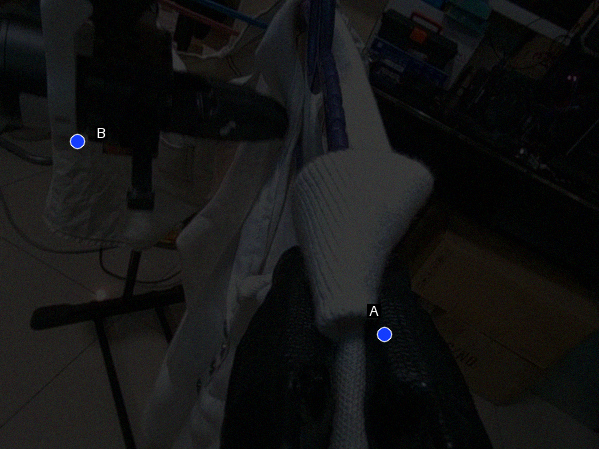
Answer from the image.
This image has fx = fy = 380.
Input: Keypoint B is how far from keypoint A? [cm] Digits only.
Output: 19
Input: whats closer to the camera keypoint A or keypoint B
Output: keypoint A
